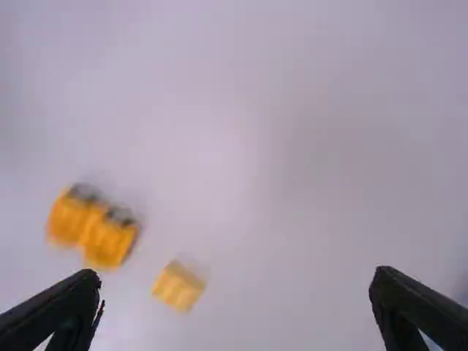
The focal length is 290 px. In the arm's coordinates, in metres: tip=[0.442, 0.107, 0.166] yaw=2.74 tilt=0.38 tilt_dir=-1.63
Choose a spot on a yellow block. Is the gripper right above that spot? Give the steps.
Yellow block: pixel (178, 288)
Going straight down, the gripper lands at: (263, 194)
Gap right in the picture ≈ -0.096 m
Gap up in the picture ≈ -0.107 m
Picture right, in the arm's axes = (cos(yaw), sin(yaw)) = (cos(2.74), sin(2.74)) = (-0.920, 0.391)
Picture up, in the arm's axes = (-sin(yaw), cos(yaw)) = (-0.391, -0.920)
Move = gap right × picture right + gap up × picture up = -0.096 × (-0.920, 0.391) + (-0.107) × (-0.391, -0.920) = (0.130, 0.061) m
Goal = tip + move = (0.442, 0.107) + (0.130, 0.061) = (0.572, 0.168) m
Distance to move = √(0.130² + 0.061²) = 0.144 m
Lined up (within 0.02 m)? 0.144 ≥ 0.02, so no
